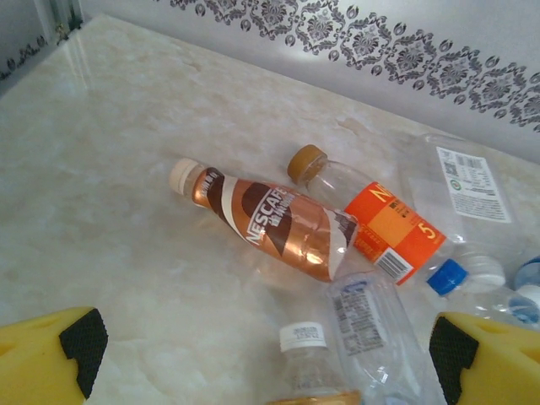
If the orange-label bottle at pixel (396, 238) were slid straight toward the brown bottle at pixel (306, 234), would it move left or right across the image?
left

Which way, right or left in the camera's view, would the orange-label bottle at pixel (396, 238) move if kicked on the side turned away from the orange cap at pixel (300, 162)?
left

